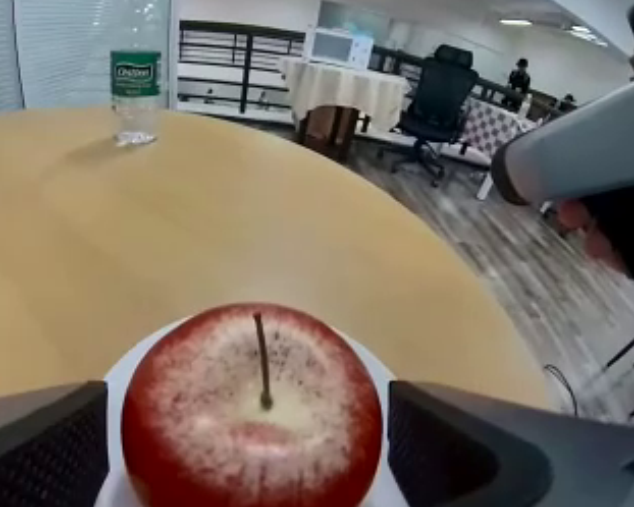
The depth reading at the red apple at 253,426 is 75 mm.
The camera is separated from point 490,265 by 1797 mm.
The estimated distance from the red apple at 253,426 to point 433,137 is 2657 mm.
